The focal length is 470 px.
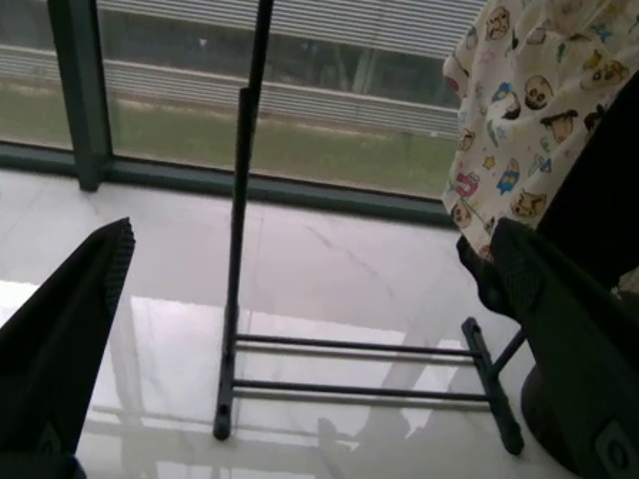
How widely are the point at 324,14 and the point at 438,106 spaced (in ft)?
1.706

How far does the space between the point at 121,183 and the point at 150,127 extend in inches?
9.18

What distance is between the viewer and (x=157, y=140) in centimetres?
171.9

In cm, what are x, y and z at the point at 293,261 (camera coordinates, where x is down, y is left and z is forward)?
(7.5, 9.0, 155.4)

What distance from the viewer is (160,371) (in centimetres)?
112.9

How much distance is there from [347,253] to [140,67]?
3.132 feet

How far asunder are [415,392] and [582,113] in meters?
0.824

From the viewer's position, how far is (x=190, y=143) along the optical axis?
1738 mm

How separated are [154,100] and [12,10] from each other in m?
0.502

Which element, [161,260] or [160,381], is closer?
[160,381]

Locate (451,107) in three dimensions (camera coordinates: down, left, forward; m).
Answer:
(-0.462, -0.458, 1.695)

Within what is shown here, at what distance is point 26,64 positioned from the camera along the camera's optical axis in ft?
4.867

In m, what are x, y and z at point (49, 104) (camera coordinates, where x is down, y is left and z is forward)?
(-0.483, 0.965, 1.577)

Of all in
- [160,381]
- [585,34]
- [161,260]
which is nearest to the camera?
[585,34]

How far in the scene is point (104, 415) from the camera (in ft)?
3.300

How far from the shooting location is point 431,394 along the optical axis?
127.4cm

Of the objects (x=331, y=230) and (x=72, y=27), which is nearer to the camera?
(x=72, y=27)

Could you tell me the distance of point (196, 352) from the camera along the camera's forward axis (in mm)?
1198

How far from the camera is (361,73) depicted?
161.1 cm

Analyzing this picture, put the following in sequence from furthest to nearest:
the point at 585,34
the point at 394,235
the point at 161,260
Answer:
1. the point at 394,235
2. the point at 161,260
3. the point at 585,34

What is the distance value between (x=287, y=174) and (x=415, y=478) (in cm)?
116.5

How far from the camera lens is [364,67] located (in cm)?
159.6
